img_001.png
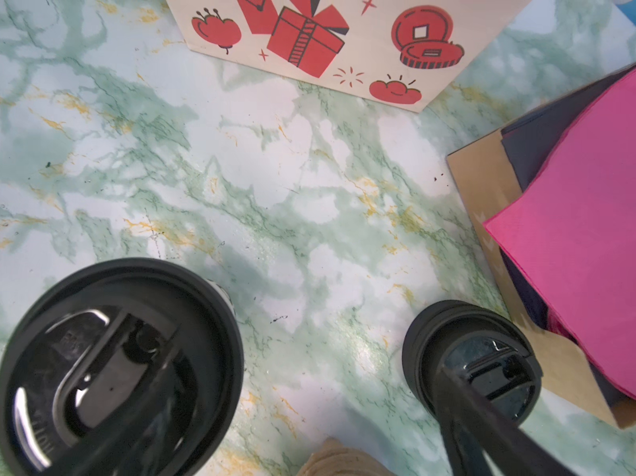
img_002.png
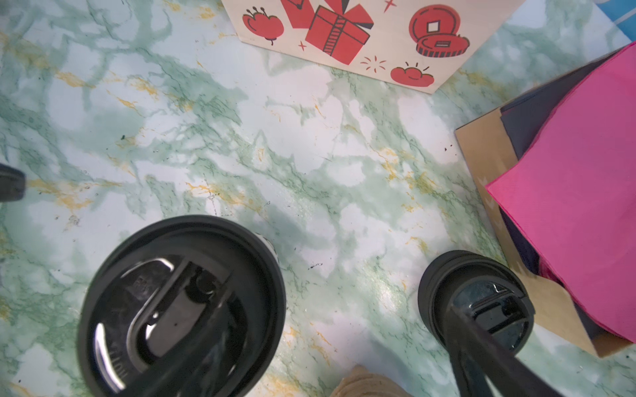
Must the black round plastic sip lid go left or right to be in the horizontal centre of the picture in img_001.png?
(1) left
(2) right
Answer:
2
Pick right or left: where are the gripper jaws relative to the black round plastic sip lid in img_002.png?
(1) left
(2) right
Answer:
2
